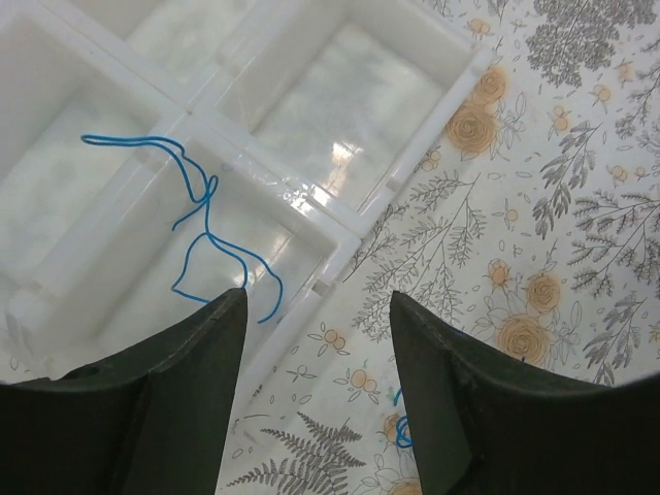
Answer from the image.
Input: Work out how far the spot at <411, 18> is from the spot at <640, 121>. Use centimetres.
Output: 21.5 centimetres
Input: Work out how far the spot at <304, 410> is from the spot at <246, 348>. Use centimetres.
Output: 6.1 centimetres
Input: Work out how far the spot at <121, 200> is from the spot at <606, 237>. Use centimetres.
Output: 35.1 centimetres
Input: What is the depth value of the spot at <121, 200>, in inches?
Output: 8.5 inches
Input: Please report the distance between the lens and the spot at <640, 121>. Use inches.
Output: 13.1 inches
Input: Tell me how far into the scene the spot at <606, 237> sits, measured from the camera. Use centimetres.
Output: 31.9 centimetres
